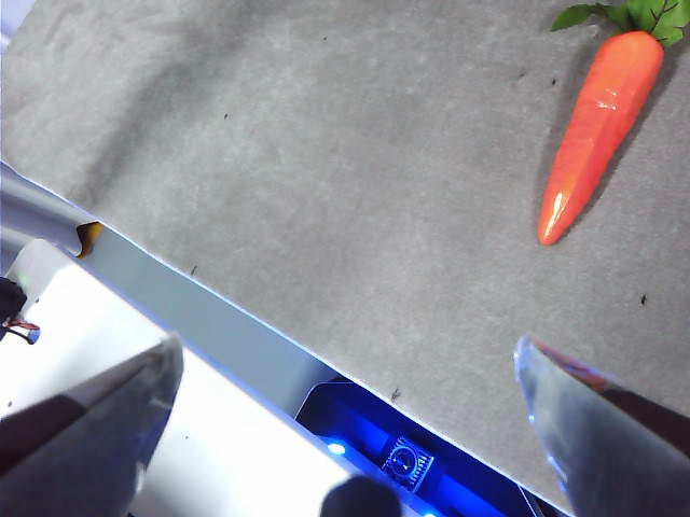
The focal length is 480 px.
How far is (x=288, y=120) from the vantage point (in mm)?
443

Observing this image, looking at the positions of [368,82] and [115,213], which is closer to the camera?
[368,82]

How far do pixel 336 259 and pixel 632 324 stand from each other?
20.3cm

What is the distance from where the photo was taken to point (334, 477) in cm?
32.6

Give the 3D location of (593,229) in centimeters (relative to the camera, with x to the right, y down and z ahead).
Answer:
(15.2, -1.7, 30.9)

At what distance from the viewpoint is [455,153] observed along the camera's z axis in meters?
0.364

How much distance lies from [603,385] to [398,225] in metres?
0.267

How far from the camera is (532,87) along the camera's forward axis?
35.5 cm

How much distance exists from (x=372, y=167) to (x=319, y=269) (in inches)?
3.64

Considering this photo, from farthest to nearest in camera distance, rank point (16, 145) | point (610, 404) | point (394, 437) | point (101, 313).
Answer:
point (394, 437)
point (16, 145)
point (101, 313)
point (610, 404)

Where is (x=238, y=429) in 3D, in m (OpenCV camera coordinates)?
(-0.086, 0.129, 0.366)

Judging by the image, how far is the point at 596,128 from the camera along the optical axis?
0.973ft

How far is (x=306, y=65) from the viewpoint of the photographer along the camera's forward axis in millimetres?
454

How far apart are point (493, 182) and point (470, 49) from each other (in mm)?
119

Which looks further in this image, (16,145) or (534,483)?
(16,145)

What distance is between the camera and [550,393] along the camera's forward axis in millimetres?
115

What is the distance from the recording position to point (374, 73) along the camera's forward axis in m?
0.418
